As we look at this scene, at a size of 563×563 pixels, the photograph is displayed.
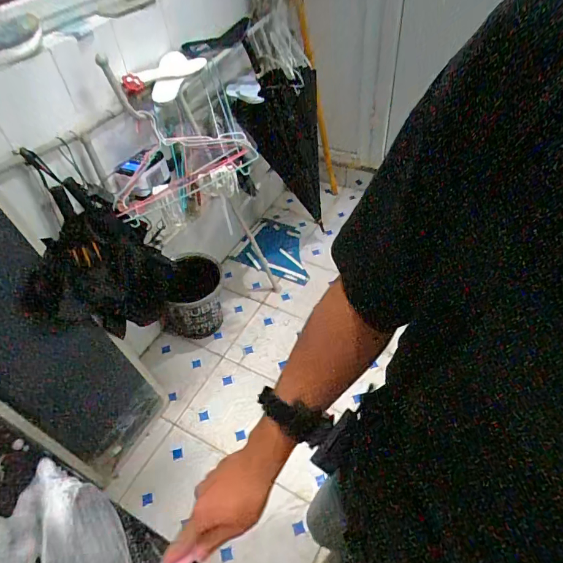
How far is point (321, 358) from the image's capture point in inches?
16.89

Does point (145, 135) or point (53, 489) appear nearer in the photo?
point (53, 489)

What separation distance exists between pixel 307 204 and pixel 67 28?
4.061 ft

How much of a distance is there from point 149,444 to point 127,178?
0.84m

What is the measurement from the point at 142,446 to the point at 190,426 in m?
0.16

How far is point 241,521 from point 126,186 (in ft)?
3.26

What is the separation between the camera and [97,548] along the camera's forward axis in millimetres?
495

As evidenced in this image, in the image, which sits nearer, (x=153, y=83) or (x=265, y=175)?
(x=153, y=83)

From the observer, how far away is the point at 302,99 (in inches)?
58.83

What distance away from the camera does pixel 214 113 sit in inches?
55.69

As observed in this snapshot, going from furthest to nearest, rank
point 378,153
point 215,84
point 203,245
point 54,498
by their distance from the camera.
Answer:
point 378,153, point 203,245, point 215,84, point 54,498

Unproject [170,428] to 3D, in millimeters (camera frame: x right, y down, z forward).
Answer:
(-373, 492, 1375)

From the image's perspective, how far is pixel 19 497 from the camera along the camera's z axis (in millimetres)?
538

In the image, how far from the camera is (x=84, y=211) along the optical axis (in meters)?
1.08

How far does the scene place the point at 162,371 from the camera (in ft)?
4.88

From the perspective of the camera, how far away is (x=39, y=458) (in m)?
0.57

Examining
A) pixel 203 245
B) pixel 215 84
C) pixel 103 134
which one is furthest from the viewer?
pixel 203 245

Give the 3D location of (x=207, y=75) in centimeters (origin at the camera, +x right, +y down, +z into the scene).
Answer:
(-21.9, -61.1, 121.5)

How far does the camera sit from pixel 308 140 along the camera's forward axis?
5.605 feet

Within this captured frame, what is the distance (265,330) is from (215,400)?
0.33 metres

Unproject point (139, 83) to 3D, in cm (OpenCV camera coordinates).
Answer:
(-37.7, -52.5, 109.0)

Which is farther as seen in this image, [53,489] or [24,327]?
[24,327]

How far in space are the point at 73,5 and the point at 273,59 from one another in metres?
0.76
